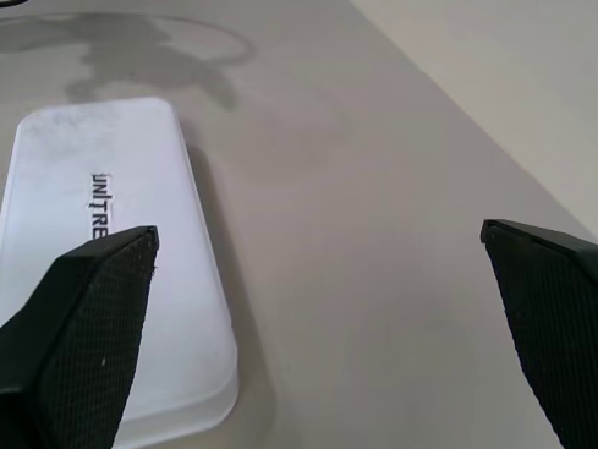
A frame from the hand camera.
> What depth does the camera see the point at (77, 403) at?
(A) 2 cm
(B) 4 cm
(C) 6 cm
C
> How far does the point at (102, 330) lie from the point of view of this shot?
(A) 7 cm
(B) 3 cm
A
> Which of the point at (92, 441) and the point at (253, 33) is the camera farther from?
(A) the point at (253, 33)
(B) the point at (92, 441)
A
> how far away is the point at (97, 65) from the camera in this shot
(A) 36 cm
(B) 74 cm
(C) 307 cm
(D) 150 cm
A
> In this picture, how far from the camera is the point at (204, 356)?
(A) 10 cm
(B) 6 cm
(C) 16 cm
C
> The point at (246, 334) is how far from the camera?
(A) 19 cm
(B) 11 cm
A
